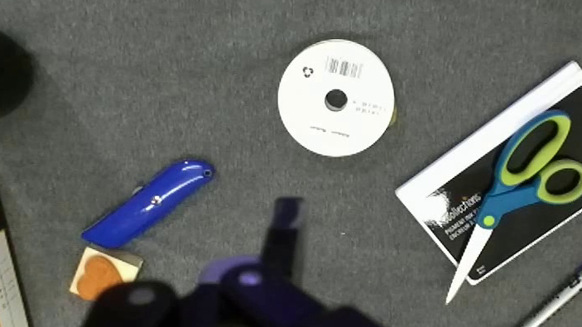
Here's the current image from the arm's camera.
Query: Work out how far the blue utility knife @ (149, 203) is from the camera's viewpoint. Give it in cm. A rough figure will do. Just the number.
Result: 57
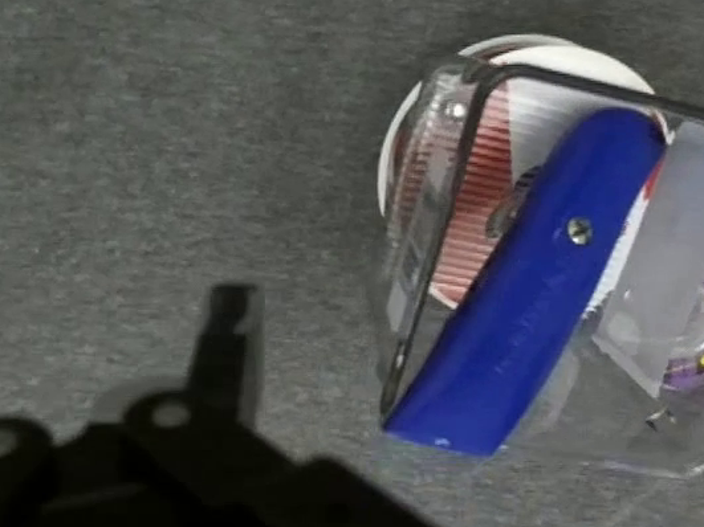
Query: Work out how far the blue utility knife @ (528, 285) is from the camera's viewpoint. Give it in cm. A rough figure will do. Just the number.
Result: 27
